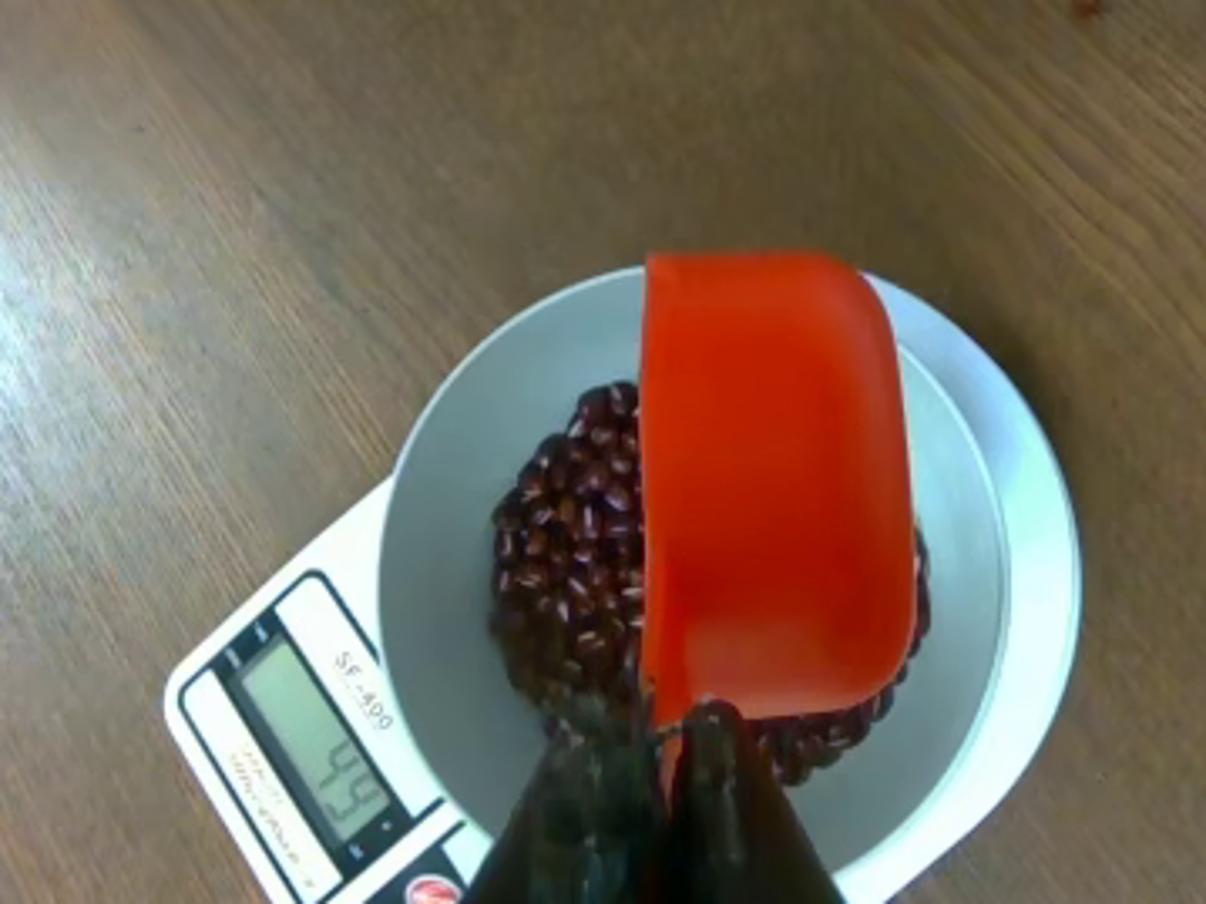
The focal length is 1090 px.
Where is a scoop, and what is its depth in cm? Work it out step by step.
Position in the image: (767, 408)
Endpoints: (773, 253), (779, 714)
Size in the image = sqrt((779 - 773)^2 + (714 - 253)^2) = 461 px
True size ≈ 5.1 cm
Depth = focal length * true size / size in the image = 1090 * 5.1 / 461 = 12.1 cm
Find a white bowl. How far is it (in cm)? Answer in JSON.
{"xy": [559, 351], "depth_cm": 23.3}
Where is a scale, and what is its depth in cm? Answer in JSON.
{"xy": [364, 855], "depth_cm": 26.8}
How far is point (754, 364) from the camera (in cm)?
11.7
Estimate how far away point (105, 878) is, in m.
0.297
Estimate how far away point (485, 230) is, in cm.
32.2
